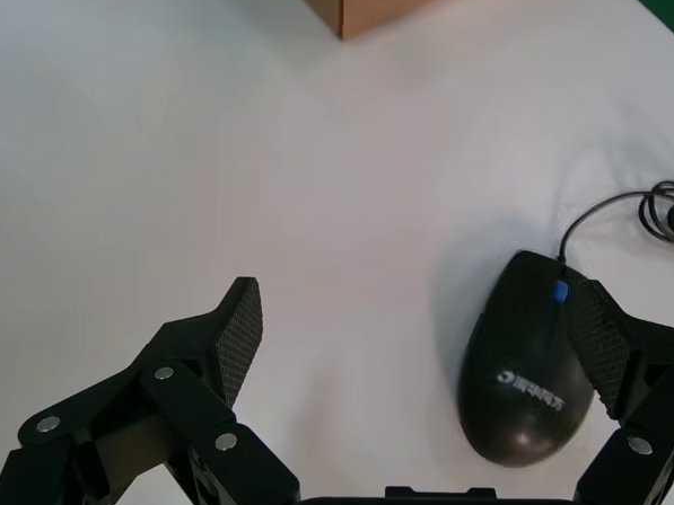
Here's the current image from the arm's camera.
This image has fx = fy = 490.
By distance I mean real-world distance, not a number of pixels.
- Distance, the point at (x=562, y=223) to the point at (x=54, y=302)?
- 282 mm
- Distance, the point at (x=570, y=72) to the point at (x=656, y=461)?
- 349 mm
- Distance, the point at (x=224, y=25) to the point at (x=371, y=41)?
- 99 mm
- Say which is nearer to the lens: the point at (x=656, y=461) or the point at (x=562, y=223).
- The point at (x=656, y=461)
